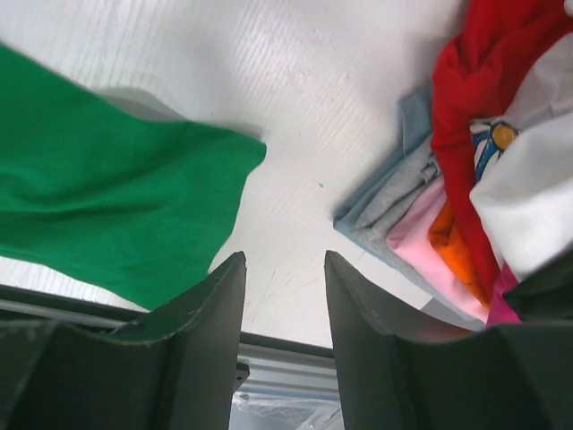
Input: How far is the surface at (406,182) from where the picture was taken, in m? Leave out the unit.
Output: 0.257
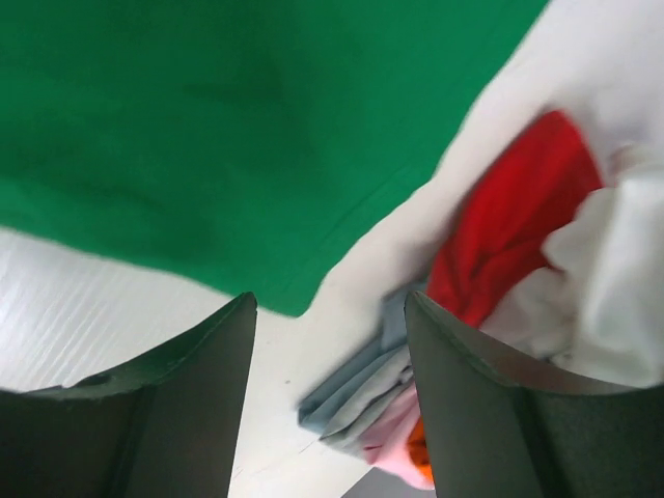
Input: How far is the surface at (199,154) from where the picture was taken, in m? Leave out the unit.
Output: 0.150
